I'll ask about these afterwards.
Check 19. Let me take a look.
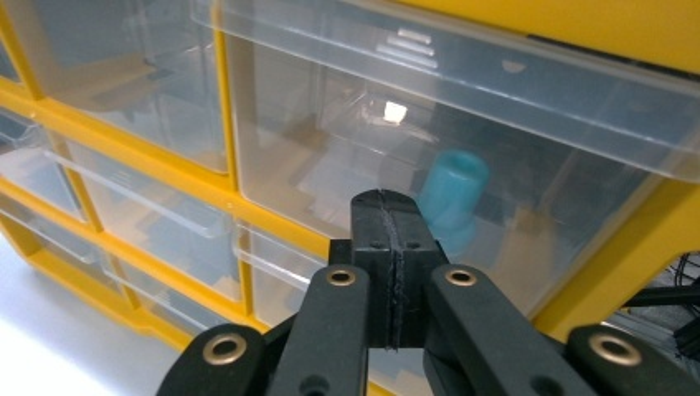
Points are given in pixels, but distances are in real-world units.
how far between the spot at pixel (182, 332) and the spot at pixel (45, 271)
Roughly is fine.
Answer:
15 cm.
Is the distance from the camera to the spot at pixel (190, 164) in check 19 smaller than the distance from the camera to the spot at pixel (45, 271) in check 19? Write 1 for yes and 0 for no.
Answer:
1
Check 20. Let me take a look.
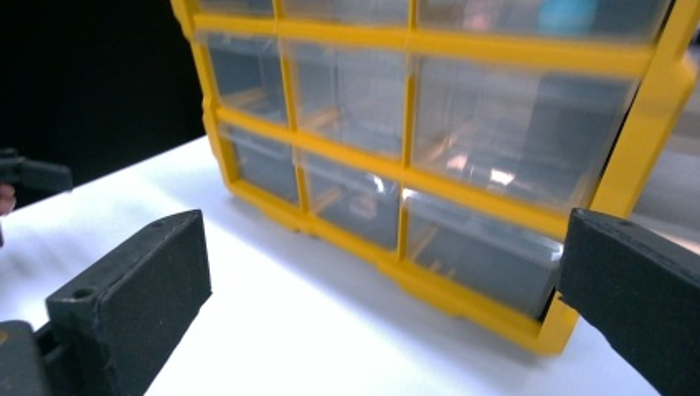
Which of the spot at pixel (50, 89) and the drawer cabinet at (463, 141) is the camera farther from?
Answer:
The spot at pixel (50, 89).
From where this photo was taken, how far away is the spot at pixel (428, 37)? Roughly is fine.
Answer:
21 cm.
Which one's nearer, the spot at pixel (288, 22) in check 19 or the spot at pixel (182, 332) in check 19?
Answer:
The spot at pixel (288, 22) in check 19.
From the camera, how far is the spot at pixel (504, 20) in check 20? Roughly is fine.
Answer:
18 cm.
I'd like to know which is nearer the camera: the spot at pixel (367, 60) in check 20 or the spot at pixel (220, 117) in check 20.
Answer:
The spot at pixel (367, 60) in check 20.
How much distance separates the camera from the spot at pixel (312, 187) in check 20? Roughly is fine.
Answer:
36 cm.
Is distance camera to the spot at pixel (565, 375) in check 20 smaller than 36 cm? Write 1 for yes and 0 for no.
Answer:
1
